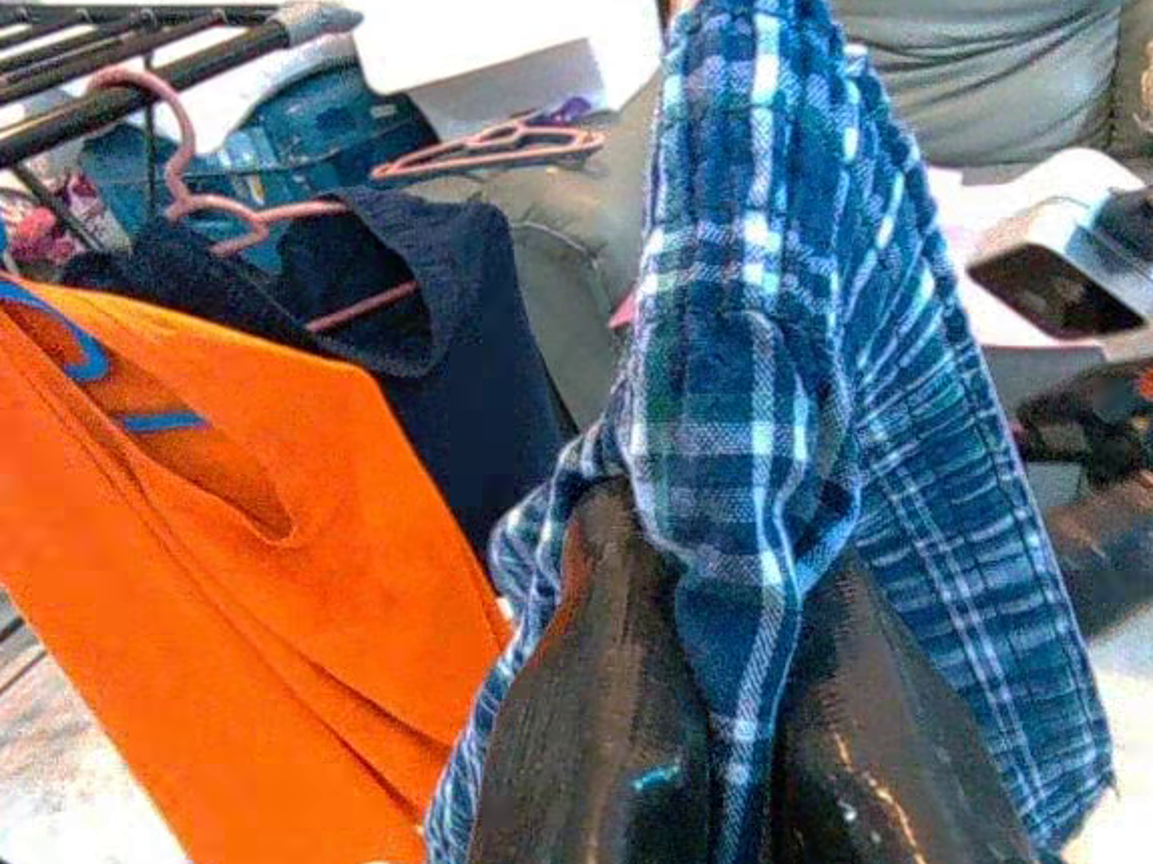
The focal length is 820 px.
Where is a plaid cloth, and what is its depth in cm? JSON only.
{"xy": [800, 408], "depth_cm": 6.6}
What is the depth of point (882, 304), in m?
0.09
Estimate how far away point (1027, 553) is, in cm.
11.7
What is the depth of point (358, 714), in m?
0.62
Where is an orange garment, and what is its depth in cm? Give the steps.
Position in the image: (256, 589)
Opposite edges: (67, 670), (402, 437)
Apparent span = √((402 - 67)² + (670 - 437)²) = 408 px
Actual span ≈ 27.2 cm
Distance = focal length · actual span / apparent span = 820 · 27.2 / 408 = 54.7 cm
